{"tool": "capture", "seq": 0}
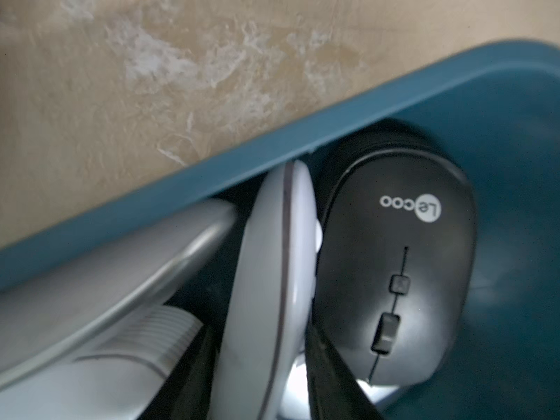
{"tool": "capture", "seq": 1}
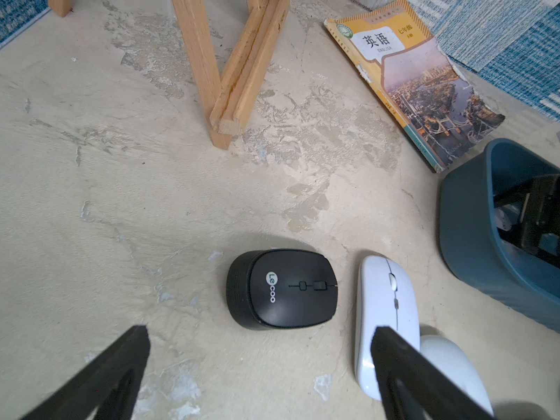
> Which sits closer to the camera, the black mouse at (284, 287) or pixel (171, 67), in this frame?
The black mouse at (284, 287).
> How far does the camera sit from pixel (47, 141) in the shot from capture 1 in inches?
7.1 inches.
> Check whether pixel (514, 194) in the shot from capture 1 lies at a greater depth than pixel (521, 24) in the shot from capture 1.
Nope.
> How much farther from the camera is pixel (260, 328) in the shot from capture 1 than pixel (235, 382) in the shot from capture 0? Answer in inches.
4.0 inches.
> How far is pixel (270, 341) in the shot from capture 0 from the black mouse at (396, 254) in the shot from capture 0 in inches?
2.2 inches.
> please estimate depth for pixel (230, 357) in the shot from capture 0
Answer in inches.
2.9 inches.
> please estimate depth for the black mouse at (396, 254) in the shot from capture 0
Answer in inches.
3.6 inches.
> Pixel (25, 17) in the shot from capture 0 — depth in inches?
2.8 inches.
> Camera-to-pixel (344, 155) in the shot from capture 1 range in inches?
11.1 inches.
